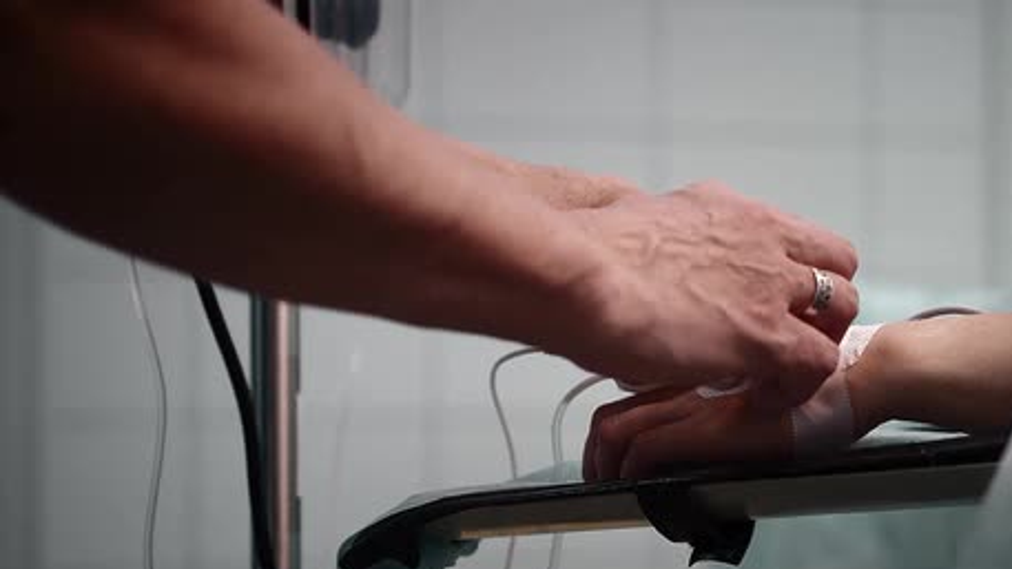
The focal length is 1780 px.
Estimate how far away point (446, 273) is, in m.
0.677
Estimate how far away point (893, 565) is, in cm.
114.8
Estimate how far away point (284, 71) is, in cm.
62.0
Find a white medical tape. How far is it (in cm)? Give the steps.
Position in the image: (831, 401)
Edge pixels: (809, 454), (864, 326)
Span in the image = √((864 − 809)² + (454 − 326)²) = 139 px
Real span ≈ 6.8 cm
Depth = focal length × real span / span in the image = 1780 × 6.8 / 139 = 87.1 cm
